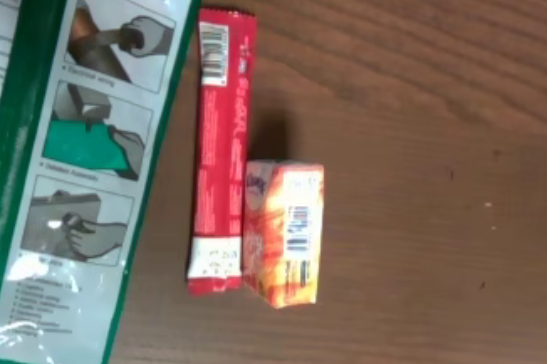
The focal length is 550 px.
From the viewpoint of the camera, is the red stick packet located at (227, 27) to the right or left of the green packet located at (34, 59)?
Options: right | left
right
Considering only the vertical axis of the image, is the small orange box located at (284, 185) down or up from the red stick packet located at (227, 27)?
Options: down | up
down
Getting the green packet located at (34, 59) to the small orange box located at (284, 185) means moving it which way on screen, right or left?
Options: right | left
right
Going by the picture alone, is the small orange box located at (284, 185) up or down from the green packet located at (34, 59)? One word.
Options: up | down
down
